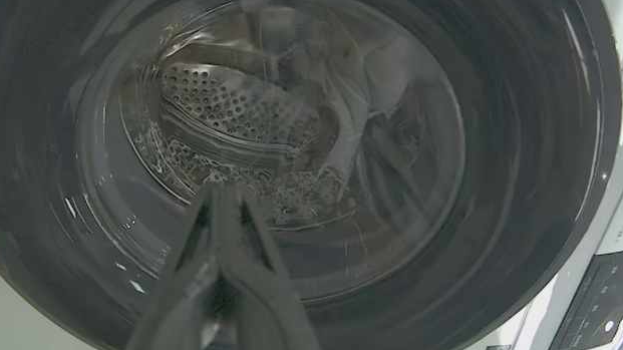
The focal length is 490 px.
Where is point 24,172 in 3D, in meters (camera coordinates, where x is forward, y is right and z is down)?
(0.344, -0.222, -0.002)

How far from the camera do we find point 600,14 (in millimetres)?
296

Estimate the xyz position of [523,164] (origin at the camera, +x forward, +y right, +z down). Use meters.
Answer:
(0.362, 0.142, -0.007)

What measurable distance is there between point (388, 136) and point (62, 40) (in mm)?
248

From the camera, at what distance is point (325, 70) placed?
36.5cm

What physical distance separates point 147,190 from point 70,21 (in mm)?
171

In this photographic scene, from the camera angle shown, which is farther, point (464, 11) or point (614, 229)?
point (614, 229)

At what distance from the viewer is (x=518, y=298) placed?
16.53 inches

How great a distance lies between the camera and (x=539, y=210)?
375mm

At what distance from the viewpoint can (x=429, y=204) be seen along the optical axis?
407mm

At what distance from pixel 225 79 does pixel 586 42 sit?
22.9 centimetres

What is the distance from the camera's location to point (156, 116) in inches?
15.00

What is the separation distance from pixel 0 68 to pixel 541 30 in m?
0.335

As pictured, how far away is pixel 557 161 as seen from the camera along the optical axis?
35.4 cm

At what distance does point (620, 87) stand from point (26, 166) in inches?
15.80

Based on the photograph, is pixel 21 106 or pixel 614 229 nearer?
pixel 21 106

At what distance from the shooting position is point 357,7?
0.318 metres

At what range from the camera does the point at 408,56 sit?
0.340 m

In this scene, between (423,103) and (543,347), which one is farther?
(543,347)

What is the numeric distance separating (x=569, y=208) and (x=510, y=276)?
0.074 m

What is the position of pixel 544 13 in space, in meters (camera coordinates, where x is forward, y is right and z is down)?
(0.300, 0.129, -0.091)
